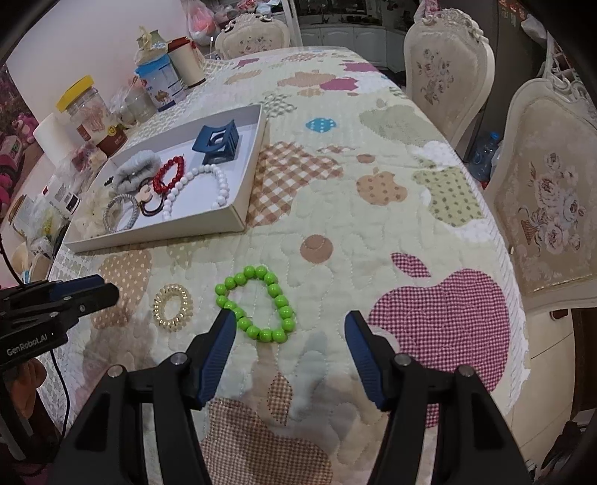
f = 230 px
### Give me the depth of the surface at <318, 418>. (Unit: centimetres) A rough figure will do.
12 centimetres

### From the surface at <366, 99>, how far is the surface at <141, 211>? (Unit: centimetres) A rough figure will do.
38 centimetres

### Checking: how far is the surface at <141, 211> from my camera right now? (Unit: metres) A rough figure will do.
0.25 metres

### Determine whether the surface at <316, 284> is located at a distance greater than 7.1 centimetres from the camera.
yes

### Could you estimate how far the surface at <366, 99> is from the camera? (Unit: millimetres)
298 millimetres

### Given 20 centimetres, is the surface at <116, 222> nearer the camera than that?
no

